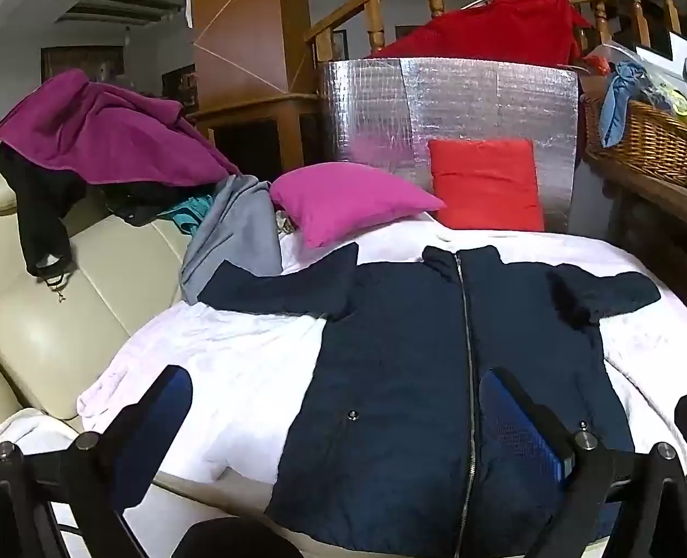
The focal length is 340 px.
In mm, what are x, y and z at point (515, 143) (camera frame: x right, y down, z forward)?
(637, -493, 1065)

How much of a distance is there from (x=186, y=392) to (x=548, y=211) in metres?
1.40

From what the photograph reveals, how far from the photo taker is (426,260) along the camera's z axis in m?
0.73

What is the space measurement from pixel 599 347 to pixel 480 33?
3.656 ft

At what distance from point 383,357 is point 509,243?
1.956 ft

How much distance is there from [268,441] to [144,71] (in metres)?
5.22

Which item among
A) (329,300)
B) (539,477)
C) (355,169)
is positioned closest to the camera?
(539,477)

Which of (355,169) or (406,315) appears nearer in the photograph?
(406,315)

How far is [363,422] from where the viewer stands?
390mm

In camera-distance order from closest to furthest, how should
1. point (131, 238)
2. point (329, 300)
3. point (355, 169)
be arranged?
1. point (329, 300)
2. point (131, 238)
3. point (355, 169)

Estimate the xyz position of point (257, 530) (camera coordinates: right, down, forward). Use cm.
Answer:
(-7.9, 24.0, 25.1)

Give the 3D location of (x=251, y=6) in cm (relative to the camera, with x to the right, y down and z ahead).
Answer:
(-31.0, -93.6, 85.5)

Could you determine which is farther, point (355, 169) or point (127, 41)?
point (127, 41)

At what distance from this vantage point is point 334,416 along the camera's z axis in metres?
0.40

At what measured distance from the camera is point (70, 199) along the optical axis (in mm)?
527

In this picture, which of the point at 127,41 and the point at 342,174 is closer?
the point at 342,174

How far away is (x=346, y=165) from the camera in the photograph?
91.1 centimetres

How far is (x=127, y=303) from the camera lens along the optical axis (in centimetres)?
59.5

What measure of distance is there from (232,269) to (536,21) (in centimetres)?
135.5

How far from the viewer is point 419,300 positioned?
2.066ft

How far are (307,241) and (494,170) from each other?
735 millimetres

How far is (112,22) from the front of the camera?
2.66 metres

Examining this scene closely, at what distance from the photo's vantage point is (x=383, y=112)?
1154mm
